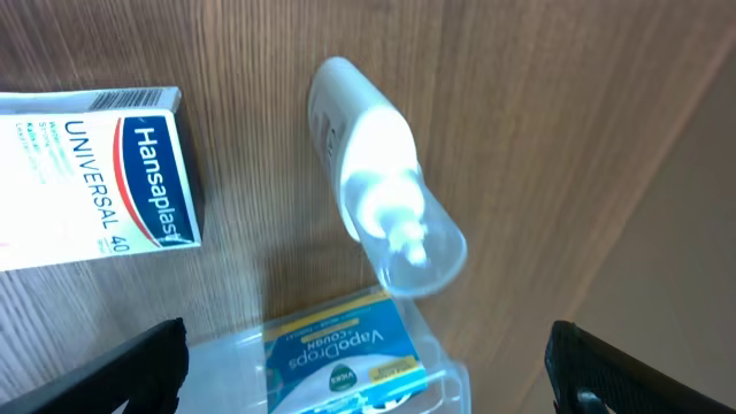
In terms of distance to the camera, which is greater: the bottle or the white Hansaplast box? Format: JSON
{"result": "white Hansaplast box"}
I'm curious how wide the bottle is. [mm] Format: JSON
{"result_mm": 36}
